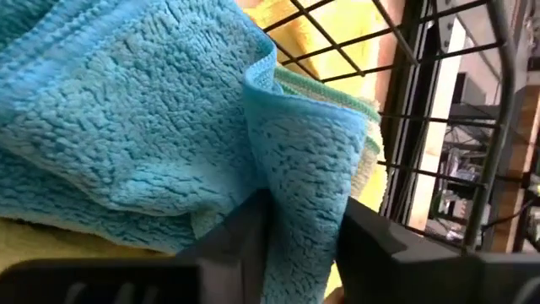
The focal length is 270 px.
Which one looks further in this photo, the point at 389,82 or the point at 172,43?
the point at 389,82

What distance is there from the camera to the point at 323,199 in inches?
3.22

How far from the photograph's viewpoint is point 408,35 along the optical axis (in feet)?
0.927

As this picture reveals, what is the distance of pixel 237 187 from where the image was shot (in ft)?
0.345

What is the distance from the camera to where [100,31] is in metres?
0.084

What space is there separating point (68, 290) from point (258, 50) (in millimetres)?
101

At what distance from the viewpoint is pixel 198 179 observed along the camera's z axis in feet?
0.332

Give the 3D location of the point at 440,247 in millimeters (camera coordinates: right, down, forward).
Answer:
(38, 21, 61)

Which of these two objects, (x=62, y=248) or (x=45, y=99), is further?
(x=62, y=248)

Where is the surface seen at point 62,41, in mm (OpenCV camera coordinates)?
(-63, -33, 81)

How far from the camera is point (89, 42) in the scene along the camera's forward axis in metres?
0.083

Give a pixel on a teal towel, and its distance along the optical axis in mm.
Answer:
(153, 127), 99 mm

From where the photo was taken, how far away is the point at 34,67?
0.077 metres

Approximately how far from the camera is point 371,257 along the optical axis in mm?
67

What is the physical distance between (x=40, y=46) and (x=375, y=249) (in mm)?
108

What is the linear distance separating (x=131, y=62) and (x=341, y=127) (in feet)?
0.238

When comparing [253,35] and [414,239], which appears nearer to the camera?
[414,239]

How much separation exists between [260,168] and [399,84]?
0.850 feet
